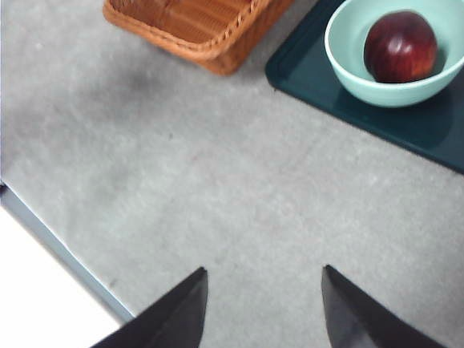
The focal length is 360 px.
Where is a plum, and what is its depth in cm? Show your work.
Pixel: (400, 45)
Opposite edges: (365, 46), (437, 46)
Size in pixels = 437 - 365 = 72 px
True size ~ 5.9 cm
Distance from the camera = focal length * true size / size in pixels = 360 * 5.9 / 72 = 29.5 cm
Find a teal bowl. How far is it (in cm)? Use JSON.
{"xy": [346, 74], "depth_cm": 30.1}
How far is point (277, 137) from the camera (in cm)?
35.8
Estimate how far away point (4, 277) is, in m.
0.37
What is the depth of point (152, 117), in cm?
41.2
